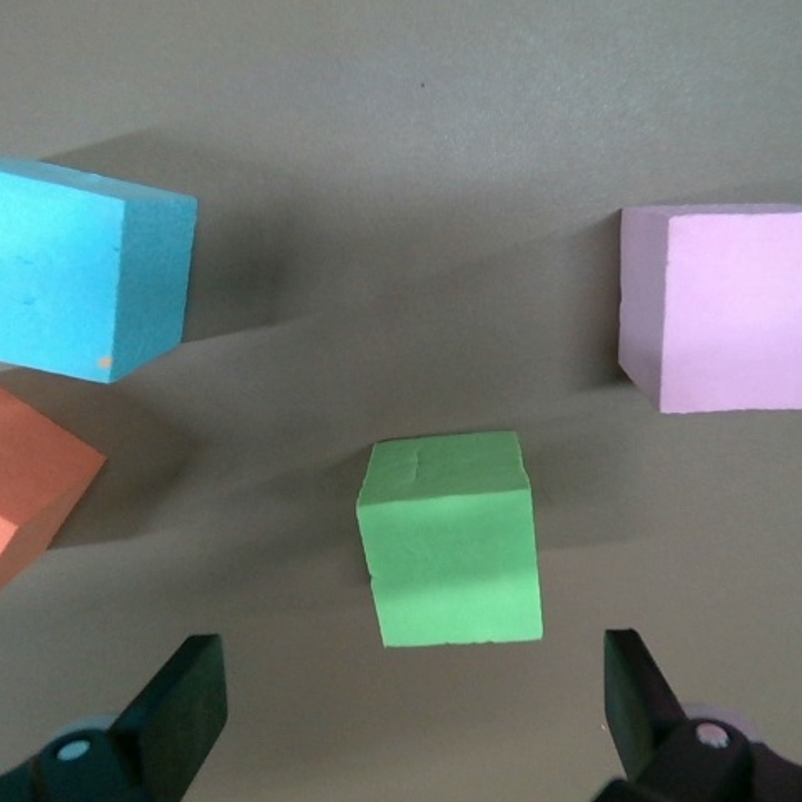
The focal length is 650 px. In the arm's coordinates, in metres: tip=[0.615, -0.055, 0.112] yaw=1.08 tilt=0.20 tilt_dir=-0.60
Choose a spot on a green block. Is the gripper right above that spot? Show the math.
Green block: pixel (445, 502)
Where the gripper would land: (428, 524)
Error right in the picture ≈ 0.006 m
Error up in the picture ≈ 0.008 m
Picture right, in the arm's axes = (cos(yaw), sin(yaw)) = (cos(1.08), sin(1.08)) = (0.471, 0.882)
Picture up, in the arm's axes = (-sin(yaw), cos(yaw)) = (-0.882, 0.471)
Move = error right × picture right + error up × picture up = 0.006 × (0.471, 0.882) + 0.008 × (-0.882, 0.471) = (-0.004, 0.009) m
Goal = tip + move = (0.615, -0.055) + (-0.004, 0.009) = (0.611, -0.046) m
Distance to move = √((-0.004)² + 0.009²) = 0.010 m
Lined up (within 0.02 m)? 0.010 < 0.02, so yes
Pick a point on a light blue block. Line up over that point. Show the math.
Light blue block: pixel (55, 268)
Where the gripper would land: (428, 524)
Error right in the picture ≈ -0.110 m
Error up in the picture ≈ 0.087 m
Picture right, in the arm's axes = (cos(yaw), sin(yaw)) = (cos(1.08), sin(1.08)) = (0.471, 0.882)
Picture up, in the arm's axes = (-sin(yaw), cos(yaw)) = (-0.882, 0.471)
Move = error right × picture right + error up × picture up = -0.110 × (0.471, 0.882) + 0.087 × (-0.882, 0.471) = (-0.129, -0.056) m
Goal = tip + move = (0.615, -0.055) + (-0.129, -0.056) = (0.486, -0.111) m
Distance to move = √((-0.129)² + (-0.056)²) = 0.141 m
Already lined up (within 0.02 m)? 0.141 ≥ 0.02, so no
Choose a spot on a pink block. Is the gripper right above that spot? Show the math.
Pink block: pixel (739, 293)
Where the gripper would land: (428, 524)
Error right in the picture ≈ 0.096 m
Error up in the picture ≈ 0.077 m
Picture right, in the arm's axes = (cos(yaw), sin(yaw)) = (cos(1.08), sin(1.08)) = (0.471, 0.882)
Picture up, in the arm's axes = (-sin(yaw), cos(yaw)) = (-0.882, 0.471)
Move = error right × picture right + error up × picture up = 0.096 × (0.471, 0.882) + 0.077 × (-0.882, 0.471) = (-0.023, 0.121) m
Goal = tip + move = (0.615, -0.055) + (-0.023, 0.121) = (0.592, 0.066) m
Distance to move = √((-0.023)² + 0.121²) = 0.123 m
Lined up (within 0.02 m)? 0.123 ≥ 0.02, so no
